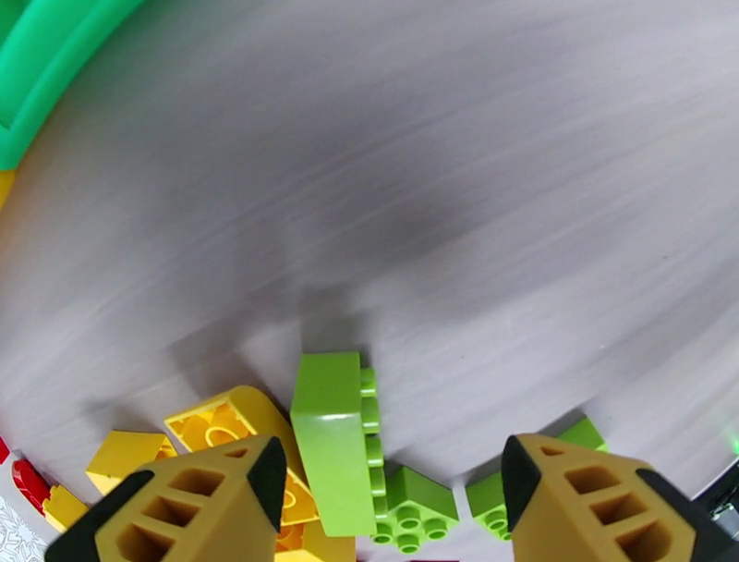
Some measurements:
Estimate, in the real 3D scene, the distance from the surface at (167,172) to the surface at (629,259). Give it in centimetres. Use a full sentence.
Between the surface at (167,172) and the surface at (629,259), the distance is 15 cm.
Camera-to-surface at (629,259) range (centimetres)? Use a full sentence.
From where the picture was taken, the surface at (629,259) is about 12 cm away.
I'm wondering how far the surface at (119,149) is from the surface at (446,543). Give it in centimetres. Use a full sentence.
The estimated distance from the surface at (119,149) to the surface at (446,543) is 22 cm.
From this vantage point, how far off is the surface at (446,543) (centimetres)? Use a full sentence.
The surface at (446,543) lies at roughly 16 cm from the camera.
